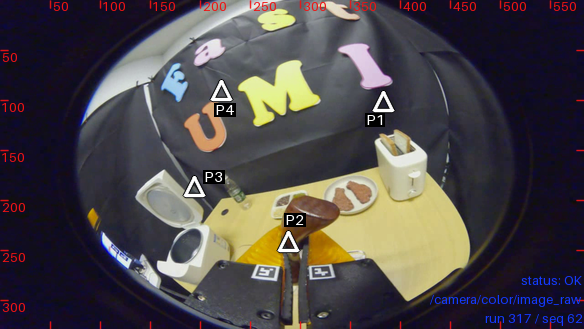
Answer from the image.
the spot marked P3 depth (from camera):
100.2 cm
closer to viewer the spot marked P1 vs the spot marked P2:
the spot marked P2
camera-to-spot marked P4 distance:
67.4 cm
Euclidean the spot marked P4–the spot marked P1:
87.3 cm
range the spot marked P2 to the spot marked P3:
121.6 cm
